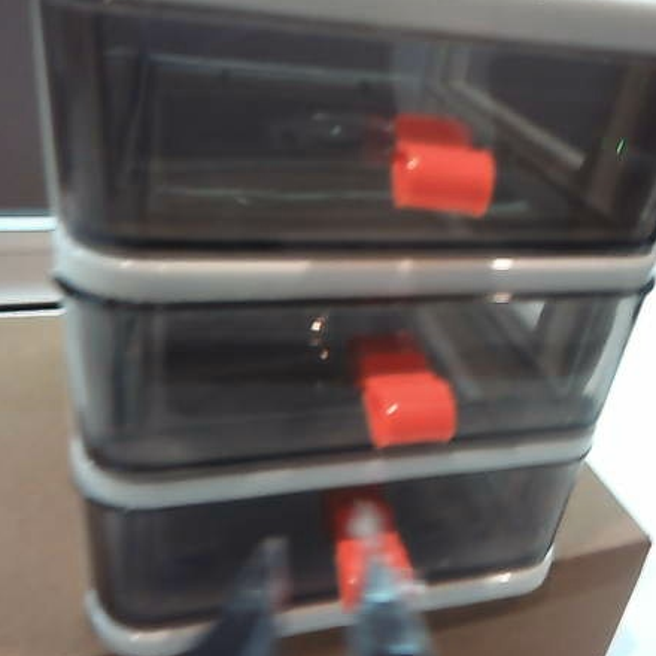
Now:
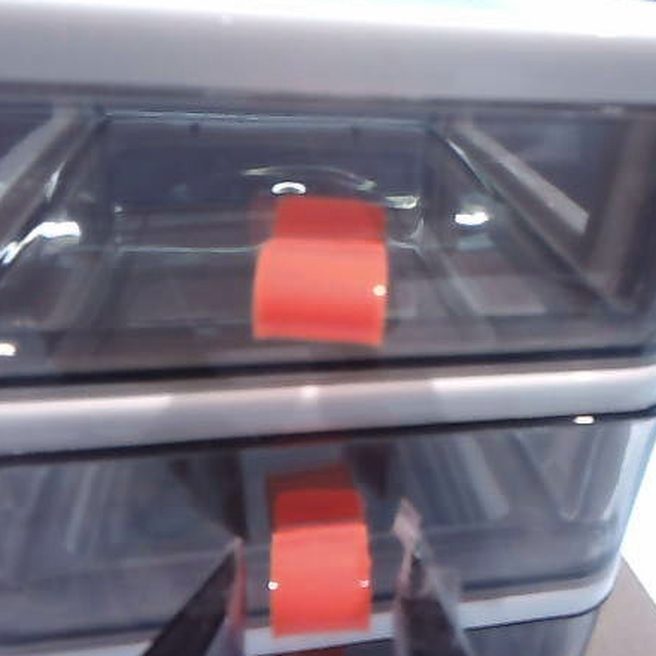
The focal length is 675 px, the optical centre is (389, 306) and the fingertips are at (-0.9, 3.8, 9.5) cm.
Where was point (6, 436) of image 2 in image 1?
[195, 285]
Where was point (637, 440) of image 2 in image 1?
[622, 315]
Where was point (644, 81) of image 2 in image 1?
[652, 40]
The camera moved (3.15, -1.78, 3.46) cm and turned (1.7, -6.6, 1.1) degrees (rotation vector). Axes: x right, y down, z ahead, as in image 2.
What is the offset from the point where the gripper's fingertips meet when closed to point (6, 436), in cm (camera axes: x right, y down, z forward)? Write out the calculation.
In image 1: (195, 285)
Lens distortion: small
With the camera's turn undone = (195, 285) rotated by (-1.7, 6.6, -1.1) degrees = (277, 308)
Shift in x = 277 − 6 = 271 px
Pixels from centre = 277 − 389 = -112 px
Depth = (focal length × move right − pixels from centre × move ahead) ÷ shift = (675 × 3.15 − (-112) × 3.46) ÷ 271 = (2126.25 − (-387.52)) ÷ 271 = 2513.77 ÷ 271 = 9.3 cm
Right of the camera = (x − centre x) × depth ÷ focal length = (6 − 389) × 9.3 ÷ 675 = -5.3 cm
Down from the camera = (y − centre y) × depth ÷ focal length = (436 − 306) × 9.3 ÷ 675 = 1.8 cm
From the fingertips = (right, down, depth) − fingertips = (-5.3, 1.8, 9.3) − (-0.9, 3.8, 9.5) = (-4.4, -2.0, -0.2) cm
Between the fingers? maybe
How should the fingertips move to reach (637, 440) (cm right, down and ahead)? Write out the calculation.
In image 1: (622, 315)
Lens distortion: small
With the camera's turn undone = (622, 315) rotated by (-1.7, 6.6, -1.1) degrees = (714, 331)
Shift in y = 331 − 440 = -109 px
Pixels from centre = 331 − 306 = 25 px
Depth = (focal length × move down − pixels from centre × move ahead) ÷ shift = (675 × (-1.78) − 25 × 3.46) ÷ (-109) = (-1201.5 − 86.5) ÷ (-109) = -1288 ÷ (-109) = 11.8 cm
Right of the camera = (x − centre x) × depth ÷ focal length = (637 − 389) × 11.8 ÷ 675 = 4.3 cm
Down from the camera = (y − centre y) × depth ÷ focal length = (440 − 306) × 11.8 ÷ 675 = 2.3 cm
From the fingertips = (right, down, depth) − fingertips = (4.3, 2.3, 11.8) − (-0.9, 3.8, 9.5) = (5.2, -1.5, 2.3) cm
Between the fingers? no
